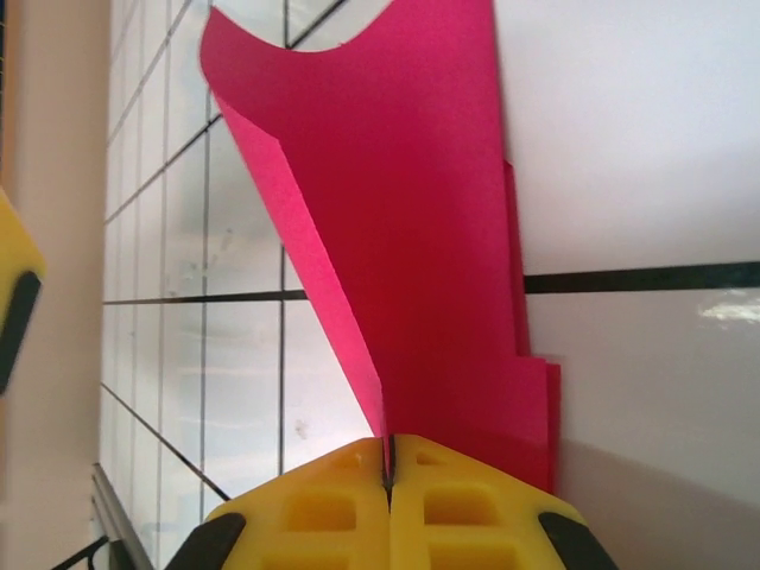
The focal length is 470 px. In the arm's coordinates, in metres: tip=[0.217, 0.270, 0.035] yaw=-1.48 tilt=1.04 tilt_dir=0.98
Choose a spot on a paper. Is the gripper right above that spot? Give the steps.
Paper: pixel (371, 143)
Spot straight below the gripper: (452, 450)
Offset right in the image ≈ -0.022 m
Offset up in the image ≈ 0.078 m
Image right, in the arm's axes = (cos(yaw), sin(yaw)) = (cos(-1.48), sin(-1.48)) = (0.091, -0.996)
Image up, in the arm's axes = (-sin(yaw), cos(yaw)) = (0.996, 0.091)
Move = offset right * image right + offset up * image up = -0.022 * (0.091, -0.996) + 0.078 * (0.996, 0.091) = (0.076, 0.029) m
New position = tip + move = (0.217, 0.270) + (0.076, 0.029) = (0.293, 0.299) m
Length of the move = sqrt(0.076^2 + 0.029^2) = 0.081 m
Lined up (within 0.02 m)? 0.081 >= 0.02, so no
